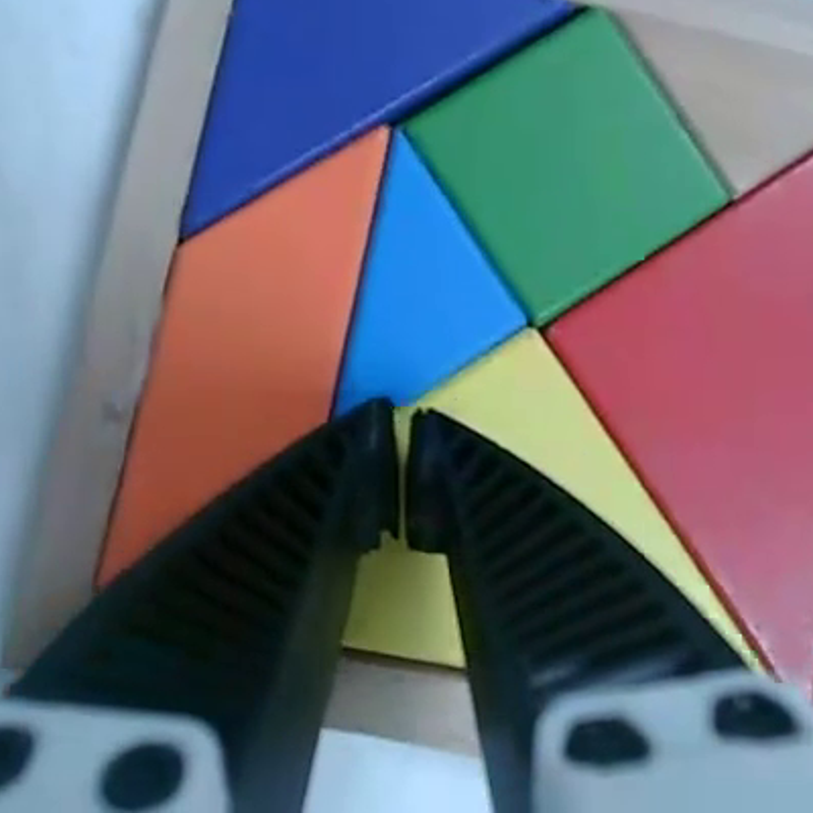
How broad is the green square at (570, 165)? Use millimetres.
36 millimetres.
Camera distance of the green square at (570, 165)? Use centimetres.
13.9 centimetres.
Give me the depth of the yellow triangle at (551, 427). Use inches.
5.4 inches.
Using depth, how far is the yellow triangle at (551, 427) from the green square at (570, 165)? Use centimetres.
4.0 centimetres.
